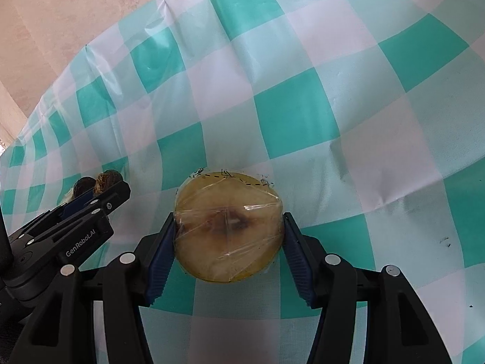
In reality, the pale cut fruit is 0.055 meters wide.
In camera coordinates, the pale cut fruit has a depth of 0.105 meters.
